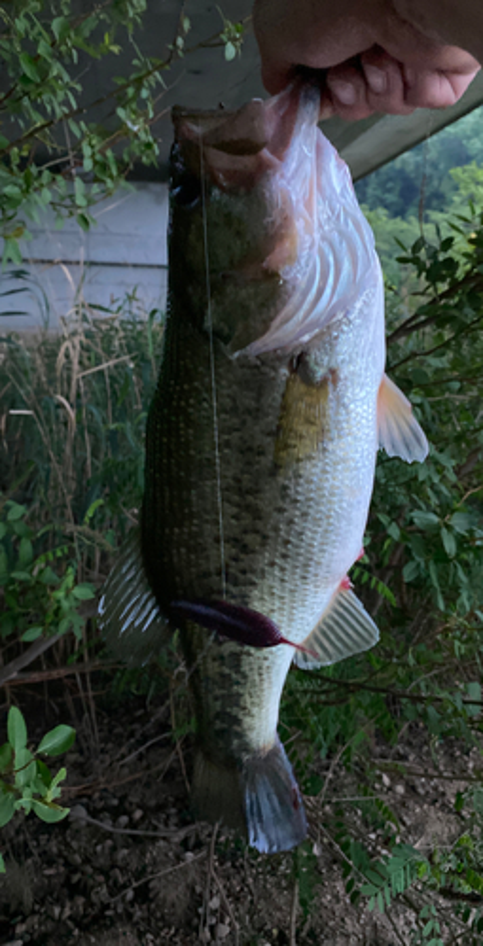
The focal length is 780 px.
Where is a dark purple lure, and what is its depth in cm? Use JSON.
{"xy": [233, 623], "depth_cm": 43.2}
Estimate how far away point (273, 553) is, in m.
0.432
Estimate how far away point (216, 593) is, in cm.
43.2
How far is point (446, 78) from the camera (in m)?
0.440
